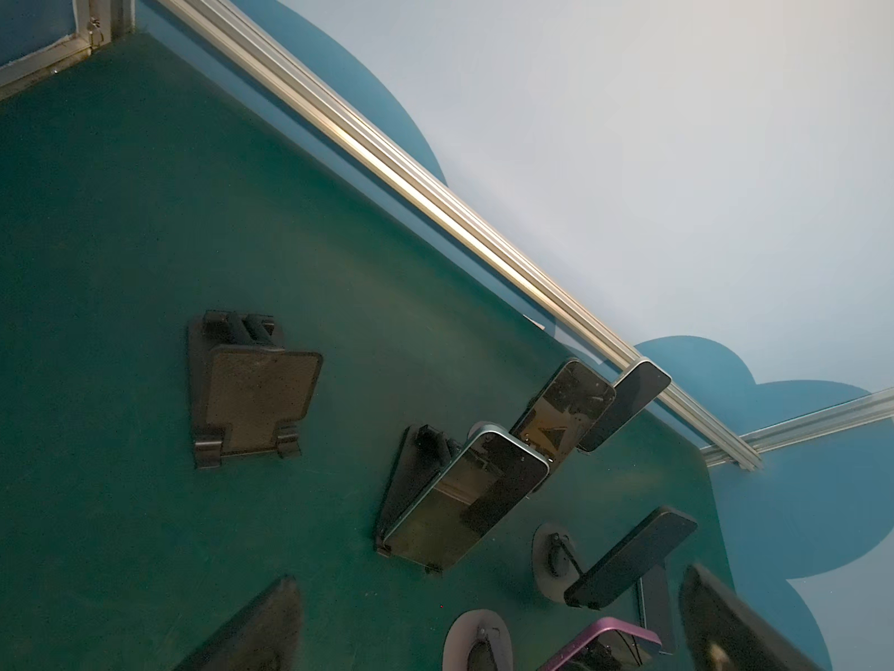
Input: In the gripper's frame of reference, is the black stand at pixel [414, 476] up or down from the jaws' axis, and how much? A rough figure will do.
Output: Down by 7 inches.
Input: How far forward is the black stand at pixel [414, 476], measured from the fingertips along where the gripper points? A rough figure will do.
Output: Approx. 9 inches.
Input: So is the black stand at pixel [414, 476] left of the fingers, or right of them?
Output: Left.
